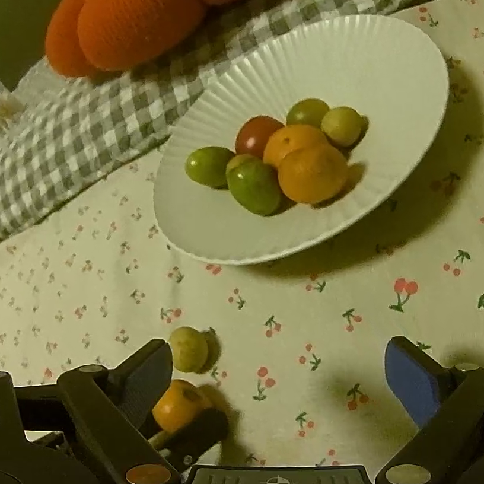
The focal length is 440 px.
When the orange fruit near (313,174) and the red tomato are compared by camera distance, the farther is the red tomato.
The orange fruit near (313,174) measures 4 cm across.
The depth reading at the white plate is 28 cm.
